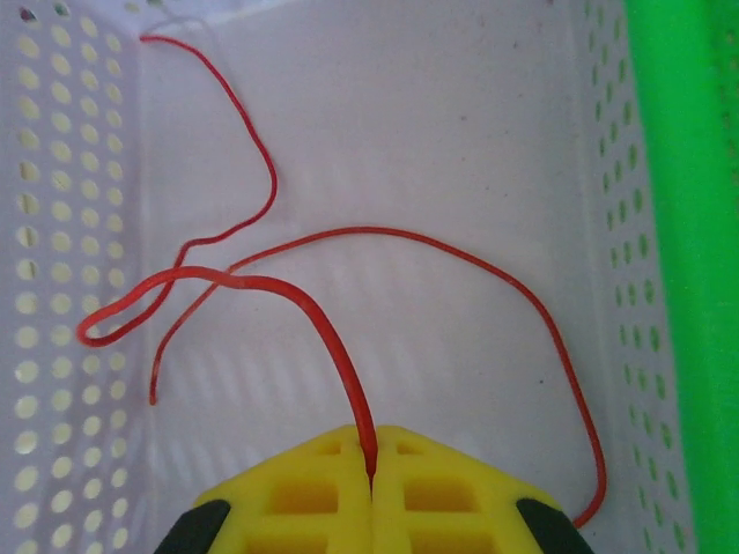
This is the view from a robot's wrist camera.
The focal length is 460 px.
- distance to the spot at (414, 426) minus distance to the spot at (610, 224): 32 mm
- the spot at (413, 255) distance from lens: 214 mm
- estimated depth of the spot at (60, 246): 210 mm
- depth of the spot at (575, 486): 188 mm
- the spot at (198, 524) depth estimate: 58 mm
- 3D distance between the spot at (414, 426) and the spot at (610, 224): 119 mm
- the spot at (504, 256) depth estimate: 202 mm
